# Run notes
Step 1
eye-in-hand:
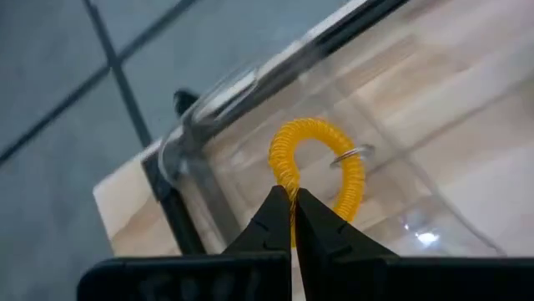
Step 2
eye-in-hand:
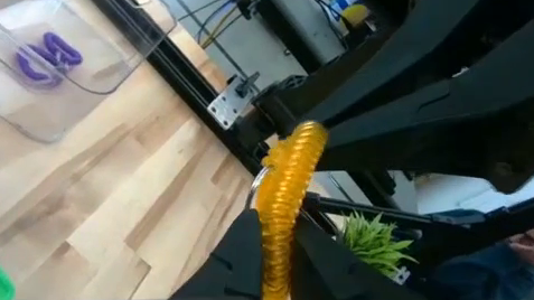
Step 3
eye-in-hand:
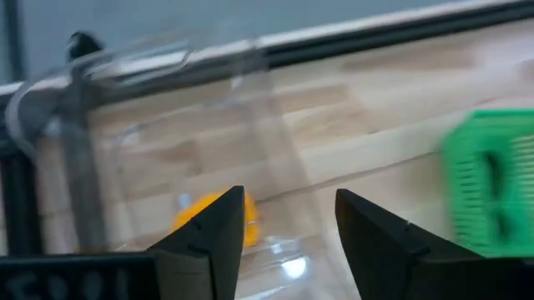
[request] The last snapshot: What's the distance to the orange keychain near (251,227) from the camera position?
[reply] 271 mm
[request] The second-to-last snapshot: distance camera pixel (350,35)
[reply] 1117 mm
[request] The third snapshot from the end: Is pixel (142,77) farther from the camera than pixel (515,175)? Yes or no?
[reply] yes
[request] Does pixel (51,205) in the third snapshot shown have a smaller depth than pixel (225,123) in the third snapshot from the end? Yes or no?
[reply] yes
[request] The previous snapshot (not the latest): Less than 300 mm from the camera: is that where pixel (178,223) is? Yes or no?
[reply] no
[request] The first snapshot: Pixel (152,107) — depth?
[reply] 1509 mm
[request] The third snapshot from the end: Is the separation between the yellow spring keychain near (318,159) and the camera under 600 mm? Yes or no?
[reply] yes
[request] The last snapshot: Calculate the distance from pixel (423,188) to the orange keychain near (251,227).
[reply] 192 mm
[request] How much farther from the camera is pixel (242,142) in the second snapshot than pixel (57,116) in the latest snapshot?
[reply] 369 mm
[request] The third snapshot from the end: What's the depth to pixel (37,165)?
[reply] 1773 mm
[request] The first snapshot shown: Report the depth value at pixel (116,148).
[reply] 1555 mm
